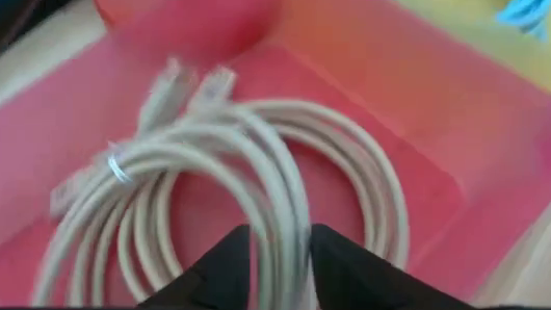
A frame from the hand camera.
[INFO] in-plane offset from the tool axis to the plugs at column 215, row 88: left 3.3 cm and up 3.9 cm
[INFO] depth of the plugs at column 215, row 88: 20.9 cm
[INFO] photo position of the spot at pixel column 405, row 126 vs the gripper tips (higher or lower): higher
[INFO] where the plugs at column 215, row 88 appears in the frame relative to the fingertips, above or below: above
